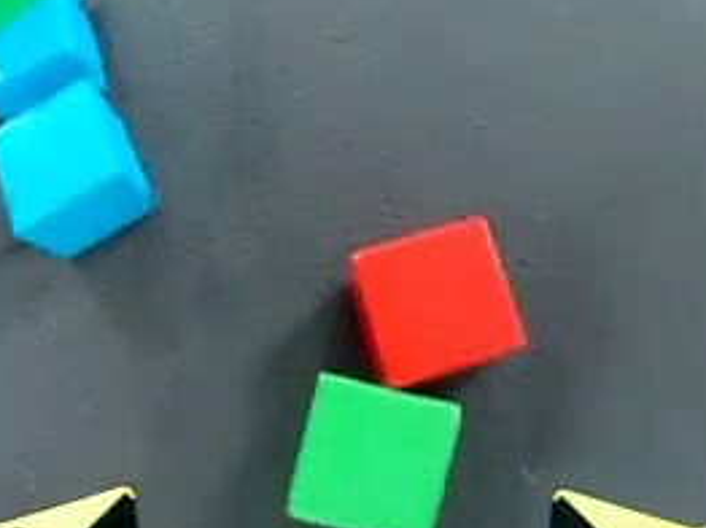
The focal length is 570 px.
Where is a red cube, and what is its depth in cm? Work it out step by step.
Pixel: (432, 292)
Edge pixels: (361, 324), (507, 282)
Apparent size = √((507 - 361)² + (324 - 282)²) = 152 px
Actual size ≈ 3.2 cm
Depth = focal length · actual size / apparent size = 570 · 3.2 / 152 = 12.0 cm
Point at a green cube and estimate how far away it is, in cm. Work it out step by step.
Pixel: (378, 443)
Edge pixels: (303, 444), (445, 478)
Apparent size = √((445 - 303)² + (478 - 444)²) = 146 px
Actual size ≈ 3.0 cm
Depth = focal length · actual size / apparent size = 570 · 3.0 / 146 = 11.7 cm
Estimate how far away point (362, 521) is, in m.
0.109
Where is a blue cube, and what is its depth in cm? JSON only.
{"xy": [74, 179], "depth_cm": 11.9}
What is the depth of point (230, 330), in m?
0.144
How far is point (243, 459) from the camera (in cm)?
13.9
